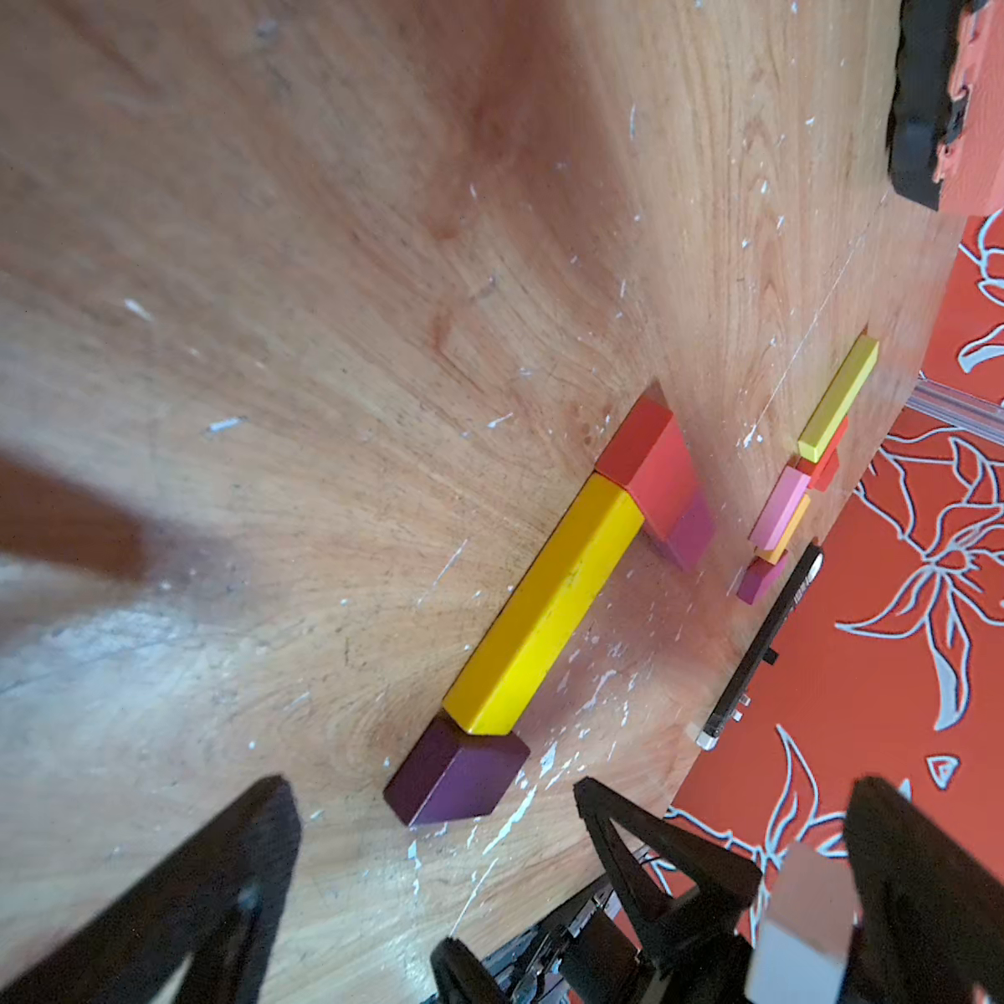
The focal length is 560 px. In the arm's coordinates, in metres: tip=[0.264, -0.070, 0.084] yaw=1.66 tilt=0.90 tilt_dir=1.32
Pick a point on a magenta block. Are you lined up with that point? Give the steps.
Magenta block: at (455, 776)
Going straight down, the gripper lands at: (340, 587)
Offset right in the picture ≈ 0.007 m
Offset up in the picture ≈ -0.090 m
Picture right, in the arm's axes = (cos(yaw), sin(yaw)) = (cos(1.66), sin(1.66)) = (-0.089, 0.996)
Picture up, in the arm's axes = (-sin(yaw), cos(yaw)) = (-0.996, -0.089)
Move = offset right × picture right + offset up × picture up = 0.007 × (-0.089, 0.996) + (-0.090) × (-0.996, -0.089) = (0.089, 0.015) m
Target = tip + move = (0.264, -0.070) + (0.089, 0.015) = (0.353, -0.055) m
Length of the move = √(0.089² + 0.015²) = 0.090 m
Lined up (within 0.02 m)? 0.090 ≥ 0.02, so no
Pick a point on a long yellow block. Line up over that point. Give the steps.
Long yellow block: at (511, 660)
Going straight down, the gripper lands at: (340, 587)
Offset right in the picture ≈ 0.038 m
Offset up in the picture ≈ -0.063 m
Picture right, in the arm's axes = (cos(yaw), sin(yaw)) = (cos(1.66), sin(1.66)) = (-0.089, 0.996)
Picture up, in the arm's axes = (-sin(yaw), cos(yaw)) = (-0.996, -0.089)
Move = offset right × picture right + offset up × picture up = 0.038 × (-0.089, 0.996) + (-0.063) × (-0.996, -0.089) = (0.059, 0.043) m
Target = tip + move = (0.264, -0.070) + (0.059, 0.043) = (0.323, -0.027) m
Length of the move = √(0.059² + 0.043²) = 0.073 m
Lined up before the move (within 0.02 m)? 0.073 ≥ 0.02, so no
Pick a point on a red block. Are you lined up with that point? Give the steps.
Red block: at (645, 462)
Going straight down, the gripper lands at: (340, 587)
Offset right in the picture ≈ 0.102 m
Offset up in the picture ≈ -0.021 m (measured parallel to the ground, though from here the point appears above the landing spot)
Picture right, in the arm's axes = (cos(yaw), sin(yaw)) = (cos(1.66), sin(1.66)) = (-0.089, 0.996)
Picture up, in the arm's axes = (-sin(yaw), cos(yaw)) = (-0.996, -0.089)
Move = offset right × picture right + offset up × picture up = 0.102 × (-0.089, 0.996) + (-0.021) × (-0.996, -0.089) = (0.012, 0.103) m
Target = tip + move = (0.264, -0.070) + (0.012, 0.103) = (0.276, 0.033) m
Length of the move = √(0.012² + 0.103²) = 0.104 m
Lined up (within 0.02 m)? 0.104 ≥ 0.02, so no
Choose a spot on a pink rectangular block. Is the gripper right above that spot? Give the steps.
Pink rectangular block: at (790, 489)
Going straight down, the gripper lands at: (340, 587)
Offset right in the picture ≈ 0.309 m
Offset up in the picture ≈ -0.177 m (measured parallel to the ground, though from here the point appears above the landing spot)
Picture right, in the arm's axes = (cos(yaw), sin(yaw)) = (cos(1.66), sin(1.66)) = (-0.089, 0.996)
Picture up, in the arm's axes = (-sin(yaw), cos(yaw)) = (-0.996, -0.089)
Move = offset right × picture right + offset up × picture up = 0.309 × (-0.089, 0.996) + (-0.177) × (-0.996, -0.089) = (0.149, 0.324) m
Target = tip + move = (0.264, -0.070) + (0.149, 0.324) = (0.413, 0.254) m
Length of the move = √(0.149² + 0.324²) = 0.357 m
Lined up (within 0.02 m)? 0.357 ≥ 0.02, so no
